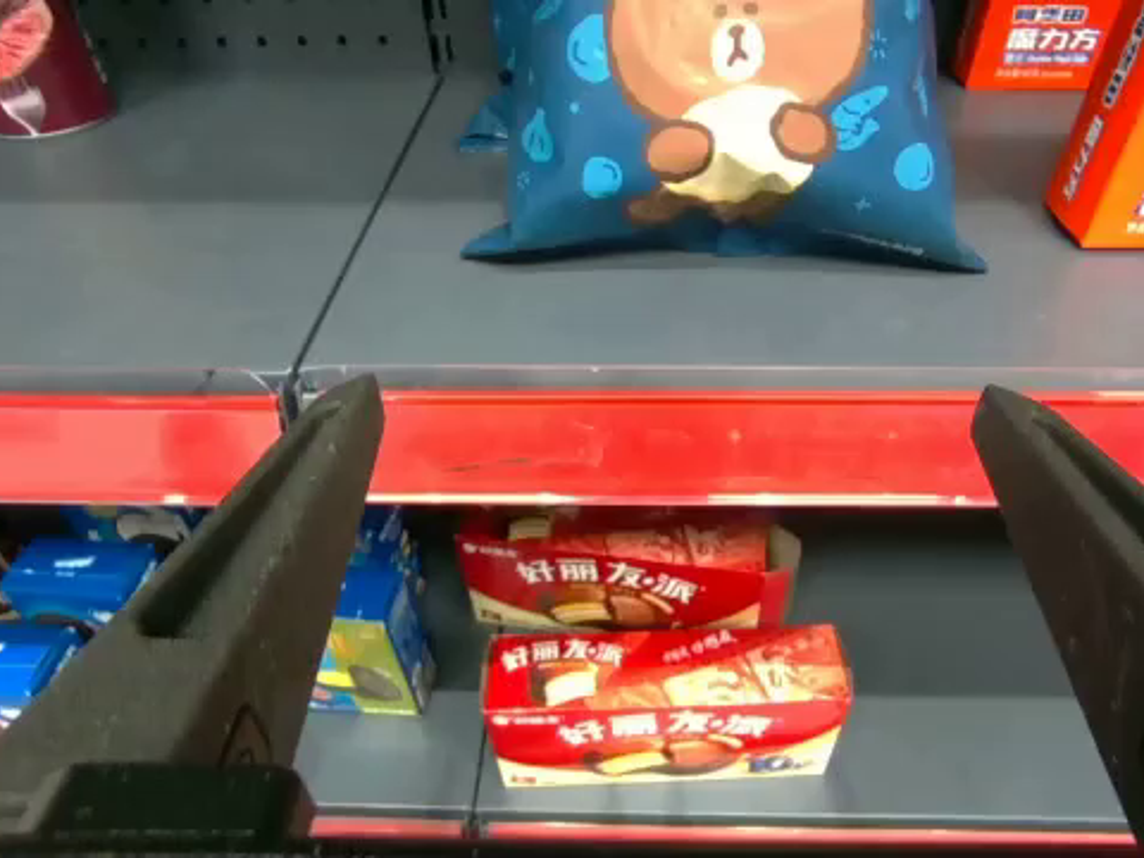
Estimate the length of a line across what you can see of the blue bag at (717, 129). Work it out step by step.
Real size ≈ 15.5 cm
Edge pixels: (509, 124), (945, 135)
Size in pixels = √((945 - 509)² + (135 - 124)²) = 436 px
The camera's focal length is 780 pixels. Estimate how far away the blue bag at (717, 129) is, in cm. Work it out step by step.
Depth = focal length × real size / size in pixels = 780 × 15.5 / 436 = 27.7 cm
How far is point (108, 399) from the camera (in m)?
0.268
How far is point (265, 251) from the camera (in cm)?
32.6
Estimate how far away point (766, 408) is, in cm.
24.9
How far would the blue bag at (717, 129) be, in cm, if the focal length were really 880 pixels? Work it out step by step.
Depth = focal length × real size / size in pixels = 880 × 15.5 / 436 = 31.3 cm
